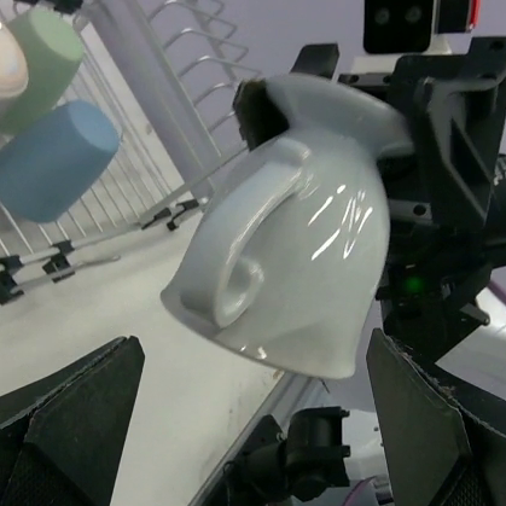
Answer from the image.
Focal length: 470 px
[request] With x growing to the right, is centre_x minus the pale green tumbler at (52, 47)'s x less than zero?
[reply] no
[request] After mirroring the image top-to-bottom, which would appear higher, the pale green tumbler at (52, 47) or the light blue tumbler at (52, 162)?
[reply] the light blue tumbler
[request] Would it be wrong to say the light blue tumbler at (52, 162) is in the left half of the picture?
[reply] no
